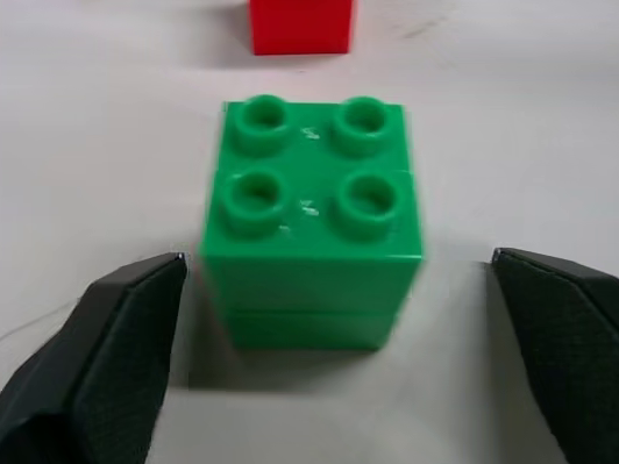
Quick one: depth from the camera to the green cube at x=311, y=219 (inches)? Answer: 2.7in.
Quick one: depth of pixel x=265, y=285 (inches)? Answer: 2.7in.
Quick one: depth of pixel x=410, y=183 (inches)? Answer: 2.8in.
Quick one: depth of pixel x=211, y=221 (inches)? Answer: 2.5in.
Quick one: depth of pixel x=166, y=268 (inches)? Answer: 3.4in.
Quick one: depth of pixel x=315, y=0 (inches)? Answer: 4.8in.
